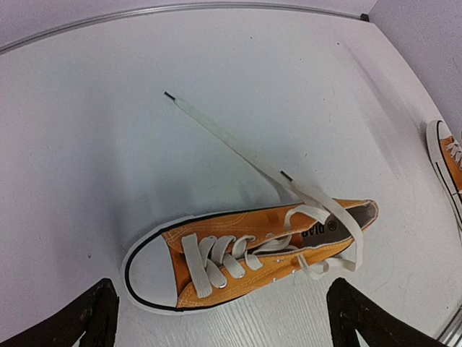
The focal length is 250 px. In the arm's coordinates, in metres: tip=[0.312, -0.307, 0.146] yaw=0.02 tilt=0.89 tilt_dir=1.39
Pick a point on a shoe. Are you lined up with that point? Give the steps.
Shoe: pixel (198, 263)
Going straight down, the gripper lands at: (197, 283)
Offset right in the image ≈ 0.000 m
Offset up in the image ≈ 0.016 m
Image right, in the arm's axes = (cos(yaw), sin(yaw)) = (cos(0.02), sin(0.02)) = (1.000, 0.020)
Image up, in the arm's axes = (-sin(yaw), cos(yaw)) = (-0.020, 1.000)
Move = offset right × image right + offset up × image up = 0.000 × (1.000, 0.020) + 0.016 × (-0.020, 1.000) = (0.000, 0.016) m
Target = tip + move = (0.312, -0.307) + (0.000, 0.016) = (0.312, -0.291) m
Distance to move = √(0.000² + 0.016²) = 0.016 m
Lined up (within 0.02 m)? 0.016 < 0.02, so yes
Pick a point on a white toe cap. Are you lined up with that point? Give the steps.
White toe cap: pixel (149, 276)
Going straight down, the gripper lands at: (197, 283)
Offset right in the image ≈ -0.040 m
Offset up in the image ≈ 0.003 m
Image right, in the arm's axes = (cos(yaw), sin(yaw)) = (cos(0.02), sin(0.02)) = (1.000, 0.020)
Image up, in the arm's axes = (-sin(yaw), cos(yaw)) = (-0.020, 1.000)
Move = offset right × image right + offset up × image up = -0.040 × (1.000, 0.020) + 0.003 × (-0.020, 1.000) = (-0.040, 0.002) m
Target = tip + move = (0.312, -0.307) + (-0.040, 0.002) = (0.272, -0.305) m
Distance to move = √((-0.040)² + 0.002²) = 0.040 m
Lined up (within 0.02 m)? 0.040 ≥ 0.02, so no
